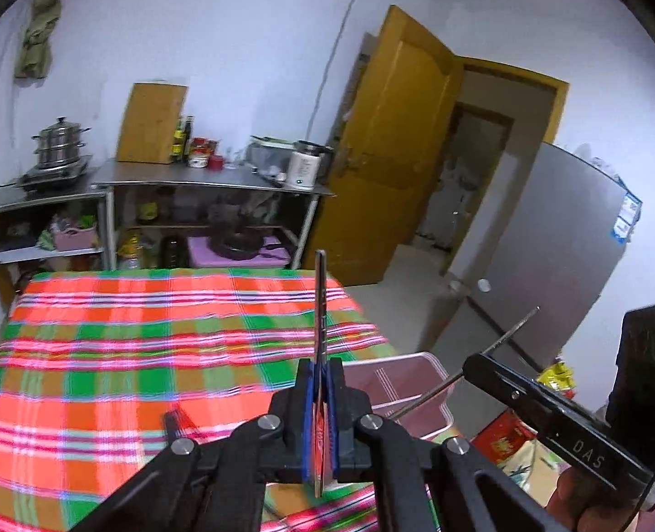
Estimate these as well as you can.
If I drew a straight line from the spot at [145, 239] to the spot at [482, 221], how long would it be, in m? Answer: Roughly 2.96 m.
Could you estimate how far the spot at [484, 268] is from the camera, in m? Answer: Roughly 2.62 m.
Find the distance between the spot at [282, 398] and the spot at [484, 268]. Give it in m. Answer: Roughly 3.03 m.
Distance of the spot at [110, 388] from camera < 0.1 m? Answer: No.
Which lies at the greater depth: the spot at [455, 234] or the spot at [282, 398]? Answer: The spot at [455, 234].
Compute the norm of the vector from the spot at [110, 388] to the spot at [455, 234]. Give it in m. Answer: Roughly 4.21 m.
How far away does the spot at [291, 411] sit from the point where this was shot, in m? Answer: Roughly 0.08 m.
